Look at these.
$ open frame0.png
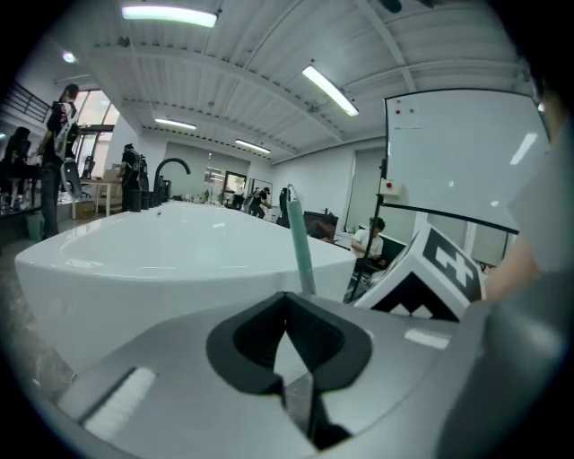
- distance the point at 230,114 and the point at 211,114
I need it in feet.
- approximately 1.8 feet
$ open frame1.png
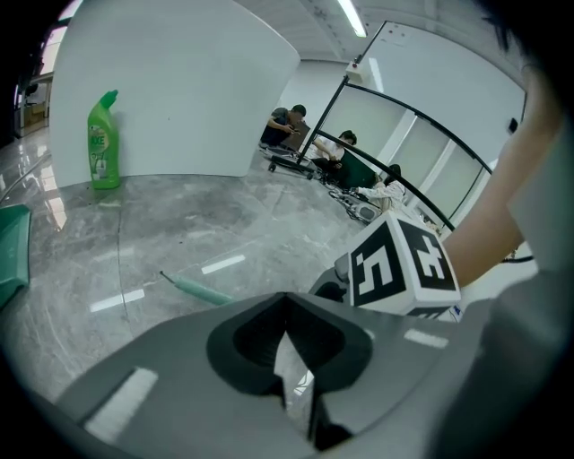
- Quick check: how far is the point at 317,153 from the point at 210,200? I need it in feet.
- approximately 6.4 feet
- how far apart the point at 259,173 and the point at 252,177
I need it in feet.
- approximately 0.4 feet
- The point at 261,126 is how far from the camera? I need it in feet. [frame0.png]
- approximately 10.5 feet
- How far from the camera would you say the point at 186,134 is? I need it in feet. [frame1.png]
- approximately 1.0 feet
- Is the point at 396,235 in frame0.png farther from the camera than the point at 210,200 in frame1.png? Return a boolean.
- true
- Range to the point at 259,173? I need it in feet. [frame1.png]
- approximately 2.4 feet
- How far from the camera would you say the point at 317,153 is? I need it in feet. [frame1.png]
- approximately 6.0 feet
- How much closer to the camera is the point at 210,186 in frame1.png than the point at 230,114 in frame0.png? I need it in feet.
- 7.6 feet
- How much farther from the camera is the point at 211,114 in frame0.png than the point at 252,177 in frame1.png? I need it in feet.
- 6.7 feet
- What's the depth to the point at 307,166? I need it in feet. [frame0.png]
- approximately 13.6 feet
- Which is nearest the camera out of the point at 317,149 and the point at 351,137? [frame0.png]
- the point at 351,137
